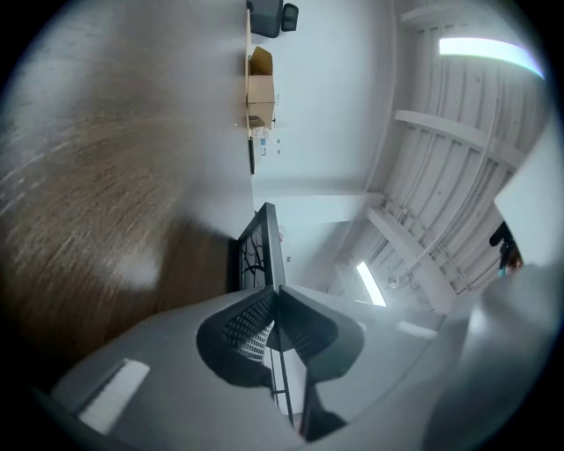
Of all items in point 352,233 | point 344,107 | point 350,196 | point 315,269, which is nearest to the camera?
point 344,107

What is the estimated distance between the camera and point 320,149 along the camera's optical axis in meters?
1.452

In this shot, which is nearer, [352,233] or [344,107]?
[344,107]

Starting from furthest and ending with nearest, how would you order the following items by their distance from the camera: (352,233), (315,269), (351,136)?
1. (315,269)
2. (352,233)
3. (351,136)

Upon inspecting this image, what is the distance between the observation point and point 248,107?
0.483 meters

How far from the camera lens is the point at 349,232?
7.835ft

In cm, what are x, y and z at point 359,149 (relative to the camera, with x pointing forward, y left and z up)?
(146.2, -103.1, 98.4)

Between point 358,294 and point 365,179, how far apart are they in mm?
2277

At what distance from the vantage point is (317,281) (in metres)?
3.702

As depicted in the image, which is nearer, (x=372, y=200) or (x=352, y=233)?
(x=372, y=200)

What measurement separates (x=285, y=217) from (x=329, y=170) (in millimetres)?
873

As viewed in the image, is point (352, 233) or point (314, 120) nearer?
point (314, 120)

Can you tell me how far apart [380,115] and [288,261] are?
295.2 centimetres

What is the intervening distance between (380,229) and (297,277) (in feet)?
7.733

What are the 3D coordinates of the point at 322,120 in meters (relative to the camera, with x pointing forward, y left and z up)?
(1.227, -0.455, 1.161)

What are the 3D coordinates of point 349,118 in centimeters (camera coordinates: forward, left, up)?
(121.4, -79.7, 124.0)

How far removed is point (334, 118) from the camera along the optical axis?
121.6 cm

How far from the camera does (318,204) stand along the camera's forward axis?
1757 millimetres

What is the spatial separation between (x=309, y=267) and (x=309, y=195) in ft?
6.711

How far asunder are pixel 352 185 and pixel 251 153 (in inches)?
67.60

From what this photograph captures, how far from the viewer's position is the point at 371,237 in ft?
7.180

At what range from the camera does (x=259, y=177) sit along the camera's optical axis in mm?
1611

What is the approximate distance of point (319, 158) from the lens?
4.992 feet
